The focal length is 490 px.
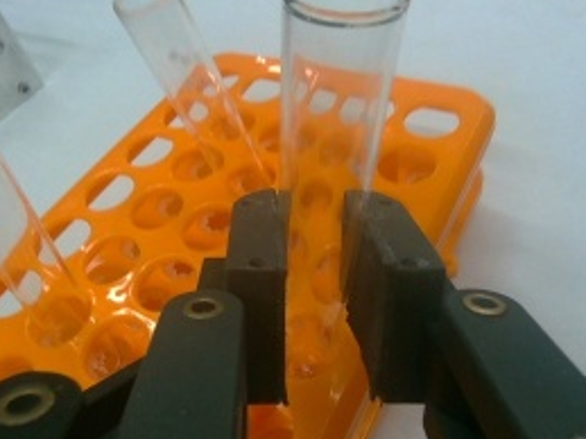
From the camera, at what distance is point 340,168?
76 millimetres

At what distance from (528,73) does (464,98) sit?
105mm

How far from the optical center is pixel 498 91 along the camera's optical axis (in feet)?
0.802

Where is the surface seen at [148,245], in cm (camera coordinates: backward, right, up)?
(-14.9, -4.4, -0.8)

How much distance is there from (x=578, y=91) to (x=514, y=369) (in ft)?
0.718

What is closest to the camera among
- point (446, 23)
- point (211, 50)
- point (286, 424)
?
point (286, 424)

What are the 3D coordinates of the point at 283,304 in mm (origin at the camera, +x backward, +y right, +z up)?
(-79, -2, -14)

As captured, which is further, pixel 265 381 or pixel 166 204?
pixel 166 204

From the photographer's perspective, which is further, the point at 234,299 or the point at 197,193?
the point at 197,193

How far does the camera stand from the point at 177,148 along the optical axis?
0.179 metres

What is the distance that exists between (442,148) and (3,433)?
0.138 m

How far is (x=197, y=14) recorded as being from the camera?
35.7 centimetres

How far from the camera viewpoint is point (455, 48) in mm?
275

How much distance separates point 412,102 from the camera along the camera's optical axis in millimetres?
174

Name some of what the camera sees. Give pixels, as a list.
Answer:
- clear glass test tube [340, 91]
- flat orange plastic rack [388, 159]

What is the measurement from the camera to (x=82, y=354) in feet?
0.420

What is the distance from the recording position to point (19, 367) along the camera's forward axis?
132 mm
